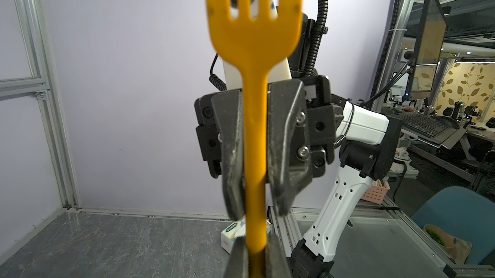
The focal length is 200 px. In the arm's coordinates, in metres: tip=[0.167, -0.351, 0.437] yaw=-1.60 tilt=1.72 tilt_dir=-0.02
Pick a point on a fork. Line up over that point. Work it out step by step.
Fork: pixel (253, 43)
Spot straight below the gripper: (250, 249)
Gap right in the picture ≈ -0.004 m
Gap up in the picture ≈ 0.001 m
Picture right, in the arm's axes = (cos(yaw), sin(yaw)) = (cos(-1.60), sin(-1.60)) = (-0.029, -1.000)
Picture up, in the arm's axes = (-sin(yaw), cos(yaw)) = (1.000, -0.029)
Move = gap right × picture right + gap up × picture up = -0.004 × (-0.029, -1.000) + 0.001 × (1.000, -0.029) = (0.001, 0.004) m
Goal = tip + move = (0.167, -0.351) + (0.001, 0.004) = (0.168, -0.347) m
Distance to move = √(0.001² + 0.004²) = 0.004 m
Lined up before moving (within 0.02 m)? 0.004 < 0.02, so yes
